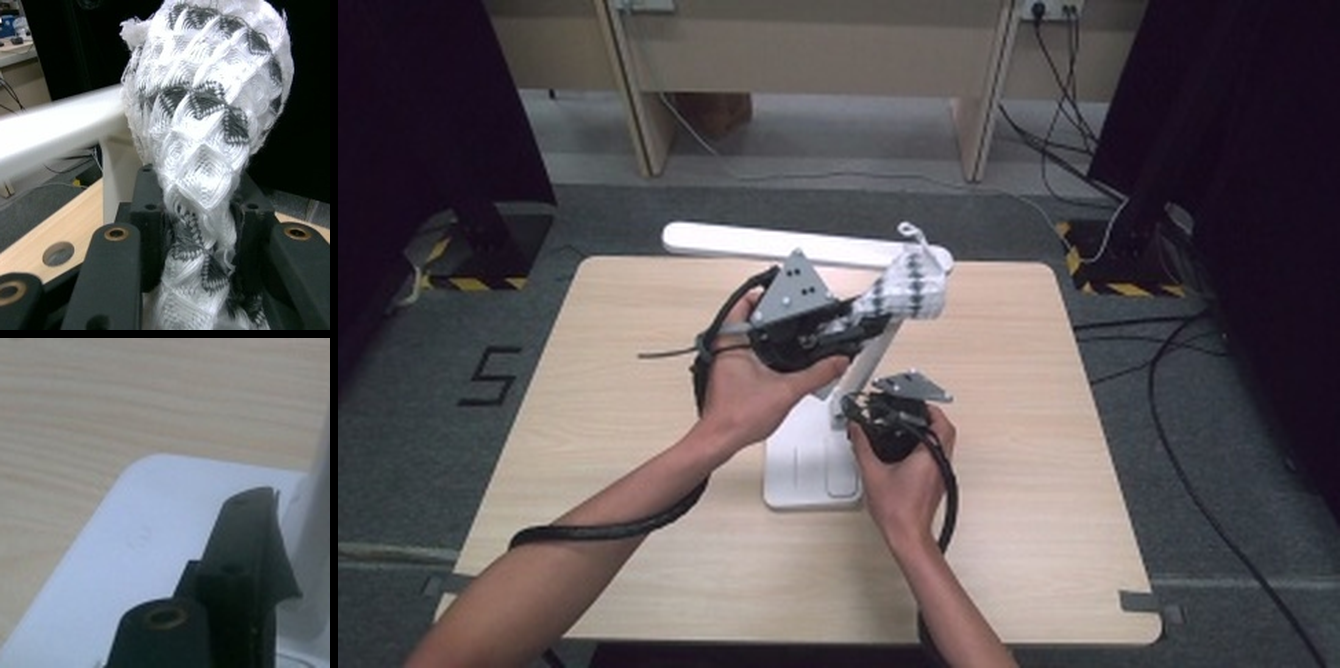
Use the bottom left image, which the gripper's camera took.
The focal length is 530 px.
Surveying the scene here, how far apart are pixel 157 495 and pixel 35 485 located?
2.87 inches

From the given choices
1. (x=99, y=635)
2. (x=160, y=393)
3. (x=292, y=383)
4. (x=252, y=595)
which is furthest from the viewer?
(x=160, y=393)

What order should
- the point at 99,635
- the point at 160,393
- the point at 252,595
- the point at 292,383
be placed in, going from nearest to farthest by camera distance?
the point at 252,595
the point at 99,635
the point at 292,383
the point at 160,393

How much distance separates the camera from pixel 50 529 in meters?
0.249

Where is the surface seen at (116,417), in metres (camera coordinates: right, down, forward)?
(-0.023, -0.044, 0.286)

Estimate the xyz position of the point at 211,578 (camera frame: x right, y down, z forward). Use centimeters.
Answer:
(0.7, 1.1, 7.5)

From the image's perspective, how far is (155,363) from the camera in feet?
1.011

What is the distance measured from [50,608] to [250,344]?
7.01 inches

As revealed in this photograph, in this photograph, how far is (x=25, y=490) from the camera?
270 mm

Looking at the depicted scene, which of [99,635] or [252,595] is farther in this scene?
[99,635]

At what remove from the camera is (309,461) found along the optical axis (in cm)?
22.7

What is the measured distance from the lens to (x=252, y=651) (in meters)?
0.075

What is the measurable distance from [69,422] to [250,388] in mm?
95

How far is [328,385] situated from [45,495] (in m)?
0.145

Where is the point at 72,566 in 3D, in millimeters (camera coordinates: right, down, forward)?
(-33, 24, 215)

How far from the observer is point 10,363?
349 millimetres

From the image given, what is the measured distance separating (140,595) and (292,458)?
0.091m

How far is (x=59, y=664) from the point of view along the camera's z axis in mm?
187

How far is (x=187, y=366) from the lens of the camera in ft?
0.976

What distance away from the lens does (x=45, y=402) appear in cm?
31.2

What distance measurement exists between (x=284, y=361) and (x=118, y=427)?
0.306 feet

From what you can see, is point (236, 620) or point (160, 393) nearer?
point (236, 620)

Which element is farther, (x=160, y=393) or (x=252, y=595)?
(x=160, y=393)
